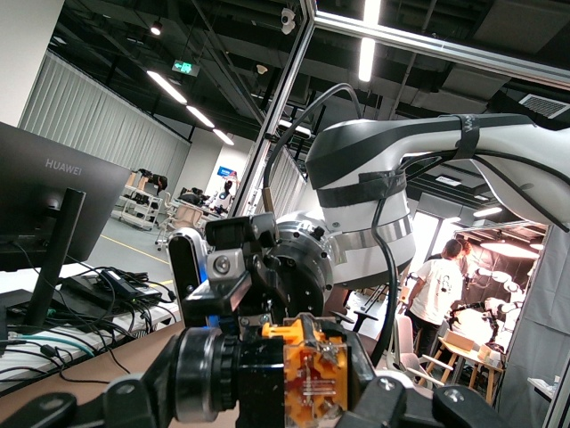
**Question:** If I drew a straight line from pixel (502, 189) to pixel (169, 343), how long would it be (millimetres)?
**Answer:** Roughly 435 millimetres.

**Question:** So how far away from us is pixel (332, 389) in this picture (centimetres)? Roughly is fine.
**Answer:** Roughly 13 centimetres.

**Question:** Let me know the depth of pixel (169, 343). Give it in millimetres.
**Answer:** I'd estimate 145 millimetres.

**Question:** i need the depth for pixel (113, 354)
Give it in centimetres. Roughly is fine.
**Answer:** That's 81 centimetres.

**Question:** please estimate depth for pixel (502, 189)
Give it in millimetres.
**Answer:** 428 millimetres.

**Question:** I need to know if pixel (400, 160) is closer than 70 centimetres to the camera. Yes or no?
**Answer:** Yes.

